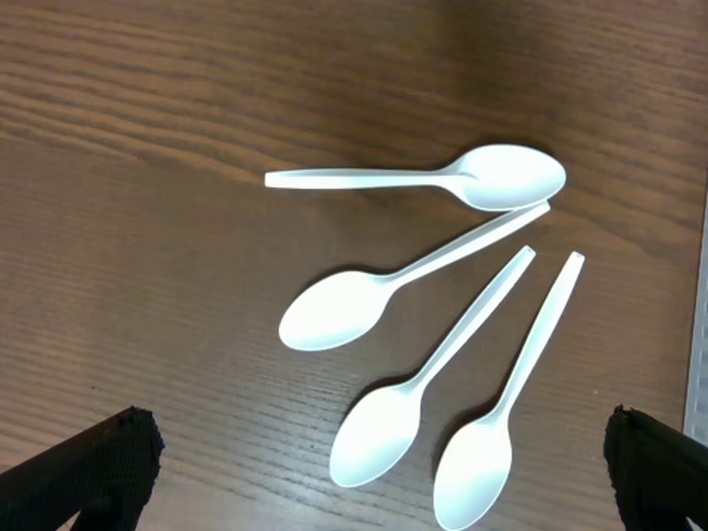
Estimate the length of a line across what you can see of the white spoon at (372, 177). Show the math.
Real span ~ 17.1 cm
Edge pixels: (266, 177), (565, 177)
Apparent span = 565 - 266 = 299 px
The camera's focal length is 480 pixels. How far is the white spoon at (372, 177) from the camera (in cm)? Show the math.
Depth = focal length * real span / apparent span = 480 * 17.1 / 299 = 27.5 cm
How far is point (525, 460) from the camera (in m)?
0.27
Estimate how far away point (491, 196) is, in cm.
27.2
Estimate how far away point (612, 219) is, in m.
0.28
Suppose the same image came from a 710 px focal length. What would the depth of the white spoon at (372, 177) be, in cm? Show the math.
Depth = focal length * real span / apparent span = 710 * 17.1 / 299 = 40.6 cm
